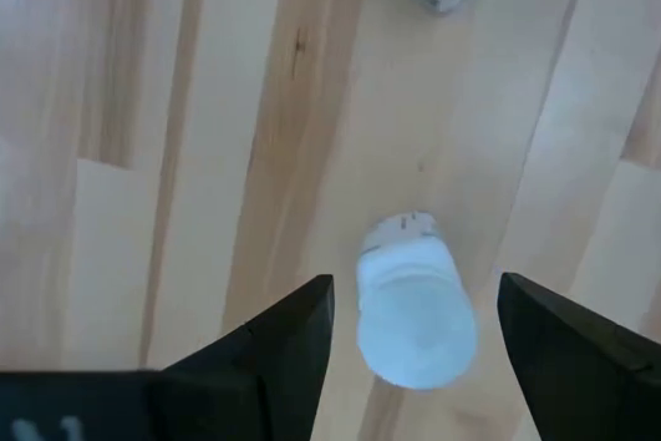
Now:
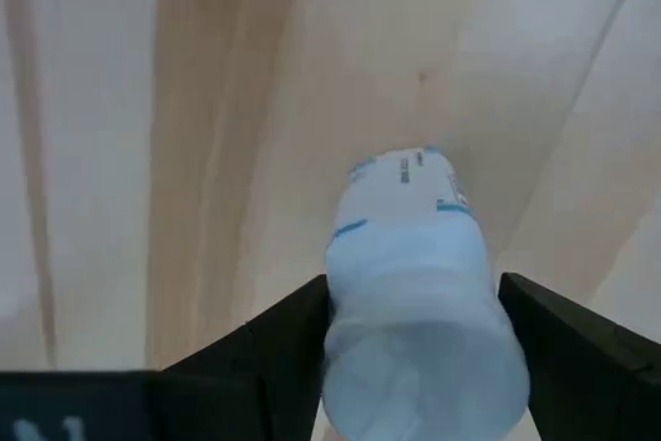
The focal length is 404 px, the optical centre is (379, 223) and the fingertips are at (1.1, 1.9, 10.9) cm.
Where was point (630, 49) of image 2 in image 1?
[550, 145]
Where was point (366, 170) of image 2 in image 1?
[380, 225]
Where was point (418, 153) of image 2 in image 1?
[413, 214]
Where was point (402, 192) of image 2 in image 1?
[402, 232]
